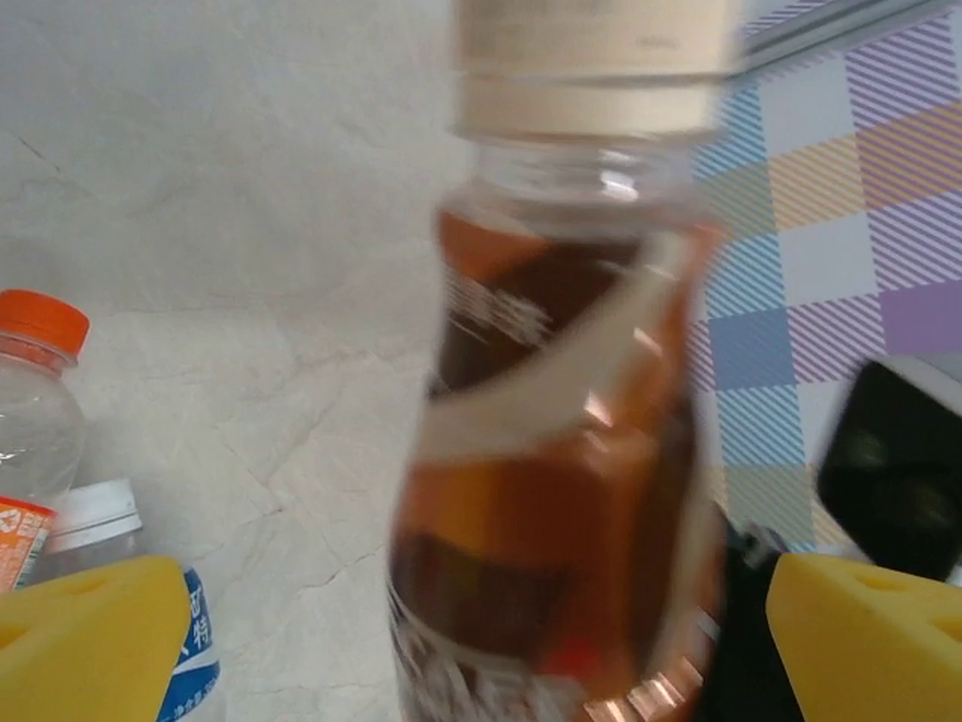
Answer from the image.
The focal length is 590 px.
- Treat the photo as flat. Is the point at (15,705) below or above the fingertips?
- In the photo, the point at (15,705) is below the fingertips.
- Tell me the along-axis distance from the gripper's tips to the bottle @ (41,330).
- Roughly 12.3 cm ahead of the tips.
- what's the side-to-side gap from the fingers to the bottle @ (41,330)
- I'd say 15.3 cm to the left.
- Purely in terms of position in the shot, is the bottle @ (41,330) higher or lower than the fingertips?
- In the shot, the bottle @ (41,330) appears higher than the fingertips.
